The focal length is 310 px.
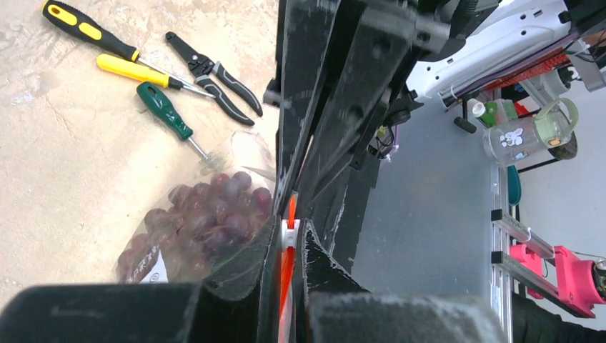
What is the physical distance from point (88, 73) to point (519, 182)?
4.524 ft

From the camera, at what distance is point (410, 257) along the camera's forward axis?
58.3 cm

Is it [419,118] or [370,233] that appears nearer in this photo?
[370,233]

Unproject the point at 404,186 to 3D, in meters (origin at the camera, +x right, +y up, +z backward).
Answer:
(0.198, -0.029, -0.628)

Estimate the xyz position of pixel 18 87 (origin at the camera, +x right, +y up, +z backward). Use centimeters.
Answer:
(-31.6, 9.3, -33.4)

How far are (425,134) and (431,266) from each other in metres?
0.300

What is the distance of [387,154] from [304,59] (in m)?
0.515

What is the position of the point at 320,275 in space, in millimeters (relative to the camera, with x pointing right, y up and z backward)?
(4, -27, -80)

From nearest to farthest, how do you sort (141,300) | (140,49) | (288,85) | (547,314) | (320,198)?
(141,300), (288,85), (140,49), (320,198), (547,314)

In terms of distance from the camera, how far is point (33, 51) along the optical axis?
351mm

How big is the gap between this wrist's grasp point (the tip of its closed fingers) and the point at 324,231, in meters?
0.356

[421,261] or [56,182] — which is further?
[421,261]

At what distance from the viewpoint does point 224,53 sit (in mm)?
493

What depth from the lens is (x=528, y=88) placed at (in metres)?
1.186

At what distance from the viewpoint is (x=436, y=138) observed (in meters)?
0.744

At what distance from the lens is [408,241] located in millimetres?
590

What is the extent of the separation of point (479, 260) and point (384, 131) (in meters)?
0.392

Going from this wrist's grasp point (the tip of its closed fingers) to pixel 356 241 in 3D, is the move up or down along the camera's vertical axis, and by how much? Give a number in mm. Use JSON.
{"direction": "down", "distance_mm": 92}

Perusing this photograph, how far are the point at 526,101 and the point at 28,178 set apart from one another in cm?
150.7

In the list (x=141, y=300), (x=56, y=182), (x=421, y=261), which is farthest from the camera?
(x=421, y=261)

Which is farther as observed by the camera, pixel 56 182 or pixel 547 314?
pixel 547 314

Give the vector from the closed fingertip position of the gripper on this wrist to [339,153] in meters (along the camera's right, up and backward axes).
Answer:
(0.023, 0.034, -0.006)

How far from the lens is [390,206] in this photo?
1.937ft

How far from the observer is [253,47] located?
0.528 metres

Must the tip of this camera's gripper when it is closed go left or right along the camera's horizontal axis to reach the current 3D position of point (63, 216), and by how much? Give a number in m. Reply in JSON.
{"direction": "left", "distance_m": 0.251}

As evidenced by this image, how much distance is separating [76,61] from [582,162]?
7.781ft

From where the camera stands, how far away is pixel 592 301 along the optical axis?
0.795 m
